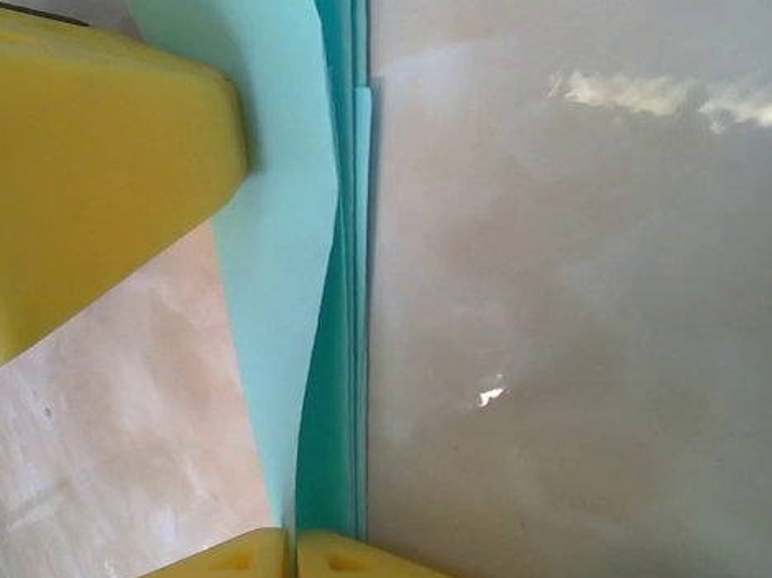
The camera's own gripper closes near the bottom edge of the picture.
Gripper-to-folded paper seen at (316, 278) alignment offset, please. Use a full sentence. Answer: In the wrist camera view, aligning the jaws with the folded paper seen at (316, 278) takes a move of 0 centimetres to the right and 4 centimetres up.
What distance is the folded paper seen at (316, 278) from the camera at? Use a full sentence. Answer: Relative to the camera, the folded paper seen at (316, 278) sits at a depth of 8 centimetres.
